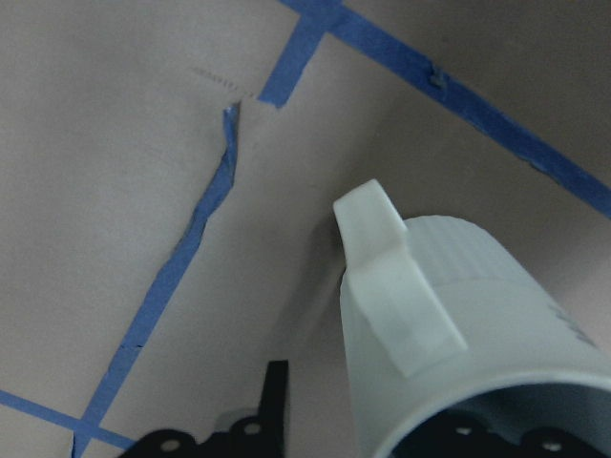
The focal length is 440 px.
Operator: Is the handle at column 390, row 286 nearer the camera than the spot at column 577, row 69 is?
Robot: Yep.
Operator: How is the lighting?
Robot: Dim, with soft shadows
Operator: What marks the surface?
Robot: Strips of blue tape form lines across the plain greyish surface.
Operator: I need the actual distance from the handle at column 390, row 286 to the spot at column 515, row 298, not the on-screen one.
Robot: Roughly 4.4 centimeters.
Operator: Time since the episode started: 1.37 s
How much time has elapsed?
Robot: 1.37 s have elapsed since the episode started.
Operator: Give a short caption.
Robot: Gripper at a white mug
